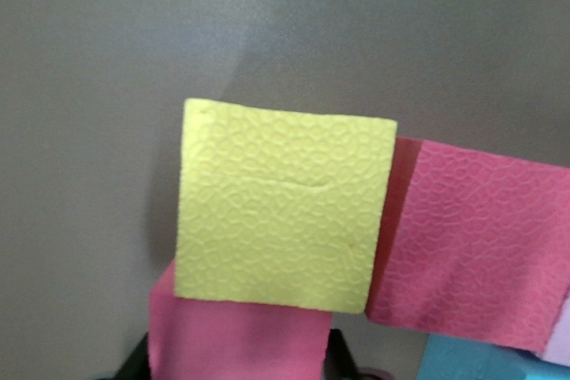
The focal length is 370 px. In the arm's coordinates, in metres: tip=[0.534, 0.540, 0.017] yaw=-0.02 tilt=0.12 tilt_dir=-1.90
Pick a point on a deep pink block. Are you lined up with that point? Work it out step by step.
Deep pink block: pixel (238, 368)
Going straight down, the gripper lands at: (244, 341)
Gap right in the image: about 0.002 m
Gap up in the image: about 0.015 m (measured in the arm's xy plane; from this camera angle, the point appears below the landing spot)
Image right, in the arm's axes = (cos(yaw), sin(yaw)) = (cos(-0.02), sin(-0.02)) = (1.000, -0.020)
Image up, in the arm's axes = (-sin(yaw), cos(yaw)) = (0.020, 1.000)
Move = gap right * image right + gap up * image up = 0.002 * (1.000, -0.020) + 0.015 * (0.020, 1.000) = (0.002, 0.015) m
Goal = tip + move = (0.534, 0.540) + (0.002, 0.015) = (0.536, 0.555) m
Distance to move = sqrt(0.002^2 + 0.015^2) = 0.015 m
Lined up (within 0.02 m)? 0.015 < 0.02, so yes
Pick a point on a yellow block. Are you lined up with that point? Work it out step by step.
Yellow block: pixel (281, 226)
Going straight down, the gripper lands at: (244, 341)
Gap right in the image: about 0.016 m
Gap up in the image: about 0.066 m
Image right, in the arm's axes = (cos(yaw), sin(yaw)) = (cos(-0.02), sin(-0.02)) = (1.000, -0.020)
Image up, in the arm's axes = (-sin(yaw), cos(yaw)) = (0.020, 1.000)
Move = gap right * image right + gap up * image up = 0.016 * (1.000, -0.020) + 0.066 * (0.020, 1.000) = (0.017, 0.066) m
Goal = tip + move = (0.534, 0.540) + (0.017, 0.066) = (0.551, 0.606) m
Distance to move = sqrt(0.017^2 + 0.066^2) = 0.068 m
Lined up (within 0.02 m)? 0.068 >= 0.02, so no
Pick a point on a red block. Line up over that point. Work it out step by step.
Red block: pixel (465, 254)
Going straight down, the gripper lands at: (244, 341)
Gap right in the image: about 0.072 m
Gap up in the image: about 0.055 m
Image right, in the arm's axes = (cos(yaw), sin(yaw)) = (cos(-0.02), sin(-0.02)) = (1.000, -0.020)
Image up, in the arm's axes = (-sin(yaw), cos(yaw)) = (0.020, 1.000)
Move = gap right * image right + gap up * image up = 0.072 * (1.000, -0.020) + 0.055 * (0.020, 1.000) = (0.073, 0.054) m
Goal = tip + move = (0.534, 0.540) + (0.073, 0.054) = (0.607, 0.594) m
Distance to move = sqrt(0.073^2 + 0.054^2) = 0.091 m
Lined up already (within 0.02 m)? 0.091 >= 0.02, so no
